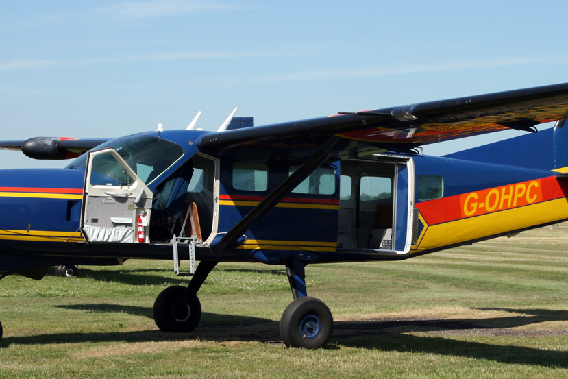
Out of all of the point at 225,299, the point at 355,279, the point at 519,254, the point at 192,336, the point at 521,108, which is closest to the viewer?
the point at 521,108

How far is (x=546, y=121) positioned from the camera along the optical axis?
415 inches

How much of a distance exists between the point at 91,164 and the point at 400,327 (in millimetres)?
6607

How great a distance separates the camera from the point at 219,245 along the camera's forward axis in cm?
1259

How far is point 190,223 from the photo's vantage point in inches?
499

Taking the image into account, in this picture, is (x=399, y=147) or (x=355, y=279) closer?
(x=399, y=147)

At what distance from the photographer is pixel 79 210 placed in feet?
38.9

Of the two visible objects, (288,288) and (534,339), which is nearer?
(534,339)

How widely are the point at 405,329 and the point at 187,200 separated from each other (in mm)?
4948

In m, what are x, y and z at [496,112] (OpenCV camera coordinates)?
(2.65, -0.97, 10.15)

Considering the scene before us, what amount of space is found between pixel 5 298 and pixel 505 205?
12.2 metres

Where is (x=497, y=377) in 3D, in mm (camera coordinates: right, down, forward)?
(2549, 2245, 9765)

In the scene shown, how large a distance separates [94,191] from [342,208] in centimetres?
442

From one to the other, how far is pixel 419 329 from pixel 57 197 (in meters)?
6.92

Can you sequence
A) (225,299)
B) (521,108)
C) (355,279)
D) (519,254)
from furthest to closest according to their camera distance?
(519,254), (355,279), (225,299), (521,108)

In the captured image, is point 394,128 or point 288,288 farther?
point 288,288

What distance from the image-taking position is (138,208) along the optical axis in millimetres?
12030

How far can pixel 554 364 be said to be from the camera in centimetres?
1070

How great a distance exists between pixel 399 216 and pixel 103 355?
17.3ft

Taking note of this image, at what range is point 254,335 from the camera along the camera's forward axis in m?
13.9

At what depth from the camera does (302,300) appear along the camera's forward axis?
41.1ft

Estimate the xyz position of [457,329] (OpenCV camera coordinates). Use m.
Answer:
(3.17, 2.57, 14.95)

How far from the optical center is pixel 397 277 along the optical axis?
2892 cm
